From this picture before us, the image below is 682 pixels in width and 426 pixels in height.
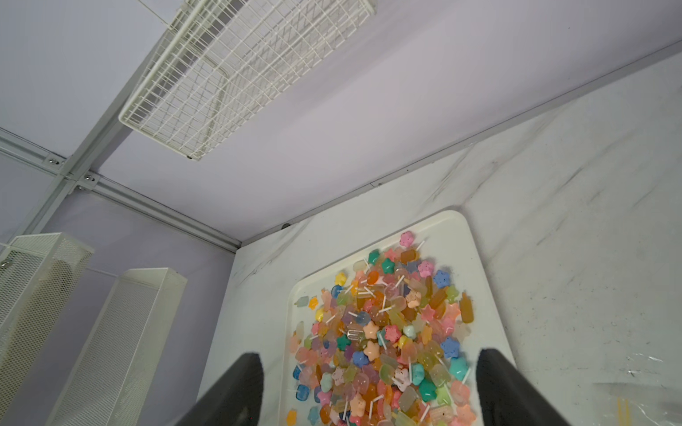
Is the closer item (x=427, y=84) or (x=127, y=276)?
(x=427, y=84)

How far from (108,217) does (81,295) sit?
159 mm

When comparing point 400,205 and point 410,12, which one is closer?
point 410,12

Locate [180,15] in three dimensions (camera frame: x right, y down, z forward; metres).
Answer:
(-0.192, -0.222, 0.365)

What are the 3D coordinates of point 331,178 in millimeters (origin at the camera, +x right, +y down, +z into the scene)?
(-17, -70, 640)

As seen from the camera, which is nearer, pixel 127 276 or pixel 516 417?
pixel 516 417

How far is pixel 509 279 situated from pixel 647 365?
0.137 meters

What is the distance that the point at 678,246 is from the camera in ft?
0.884

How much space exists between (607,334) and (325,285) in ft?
1.356

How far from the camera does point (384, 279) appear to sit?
1.535ft

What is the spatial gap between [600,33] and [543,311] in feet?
1.134

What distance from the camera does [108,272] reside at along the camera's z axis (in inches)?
26.57

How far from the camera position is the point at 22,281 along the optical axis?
52.6cm

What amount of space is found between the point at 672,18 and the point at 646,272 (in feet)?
1.022

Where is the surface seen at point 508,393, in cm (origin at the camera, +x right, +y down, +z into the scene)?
(4.3, 4.3, 7.5)

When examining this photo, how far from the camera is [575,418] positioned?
0.905 ft

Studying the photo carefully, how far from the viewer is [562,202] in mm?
356

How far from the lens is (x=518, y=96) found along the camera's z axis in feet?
1.442

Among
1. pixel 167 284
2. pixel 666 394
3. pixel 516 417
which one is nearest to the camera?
pixel 516 417

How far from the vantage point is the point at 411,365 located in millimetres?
387

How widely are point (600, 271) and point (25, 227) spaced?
903 mm

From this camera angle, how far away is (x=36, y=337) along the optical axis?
491 mm

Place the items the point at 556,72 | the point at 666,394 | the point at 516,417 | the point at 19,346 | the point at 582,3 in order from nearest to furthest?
1. the point at 516,417
2. the point at 666,394
3. the point at 582,3
4. the point at 556,72
5. the point at 19,346
